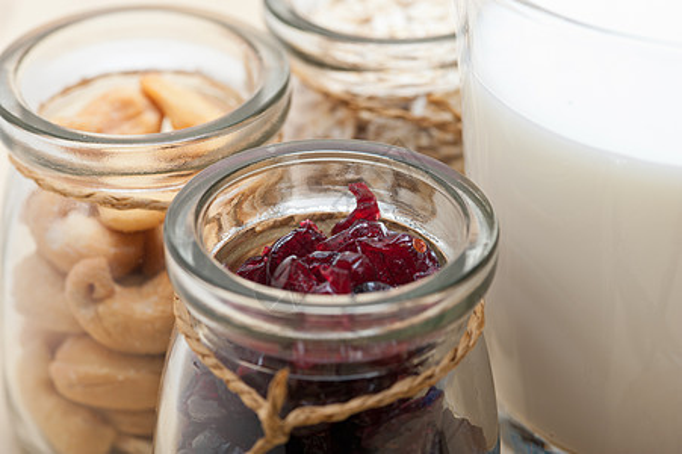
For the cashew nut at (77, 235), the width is 1.4 centimeters.
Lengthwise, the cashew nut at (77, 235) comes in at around 2.5 centimeters.
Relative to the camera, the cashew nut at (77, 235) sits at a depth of 30.3 centimeters.
